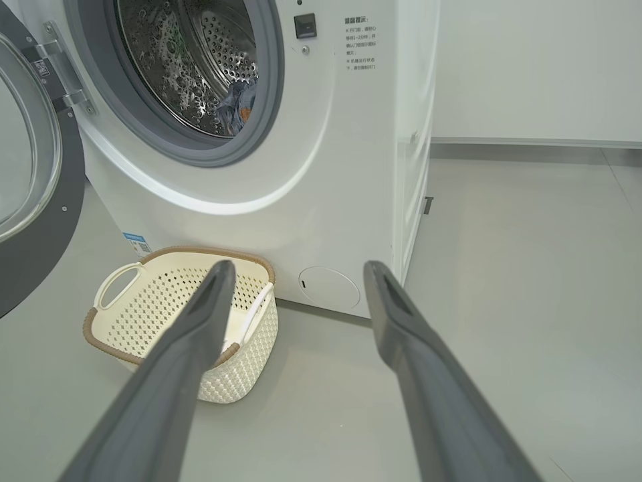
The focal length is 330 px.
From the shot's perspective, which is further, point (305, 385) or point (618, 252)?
point (618, 252)

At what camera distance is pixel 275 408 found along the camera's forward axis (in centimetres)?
49.3

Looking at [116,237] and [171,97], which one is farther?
[116,237]

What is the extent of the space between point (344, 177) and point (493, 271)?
0.430m

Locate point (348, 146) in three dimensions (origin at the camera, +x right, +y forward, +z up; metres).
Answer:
(0.030, 0.402, 0.111)

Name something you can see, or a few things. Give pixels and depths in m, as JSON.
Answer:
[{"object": "basket", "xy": [233, 382], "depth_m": 0.462}, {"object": "machine", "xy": [328, 167], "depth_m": 0.427}, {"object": "blue label sticker", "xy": [136, 242], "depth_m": 0.682}]

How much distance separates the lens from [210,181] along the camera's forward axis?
0.526m

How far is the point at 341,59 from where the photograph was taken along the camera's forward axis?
0.350m

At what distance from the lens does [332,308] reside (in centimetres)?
60.4

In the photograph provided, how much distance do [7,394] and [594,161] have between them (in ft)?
5.011

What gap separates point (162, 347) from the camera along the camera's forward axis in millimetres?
71

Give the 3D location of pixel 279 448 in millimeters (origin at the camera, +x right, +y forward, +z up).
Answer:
(-59, 442, -298)

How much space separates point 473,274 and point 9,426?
91.9 cm

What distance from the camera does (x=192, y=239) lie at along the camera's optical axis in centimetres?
60.3

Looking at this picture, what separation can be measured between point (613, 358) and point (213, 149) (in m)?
0.684

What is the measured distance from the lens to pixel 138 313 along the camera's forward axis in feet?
1.918

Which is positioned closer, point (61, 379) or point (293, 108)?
point (293, 108)

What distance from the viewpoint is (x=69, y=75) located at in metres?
0.449
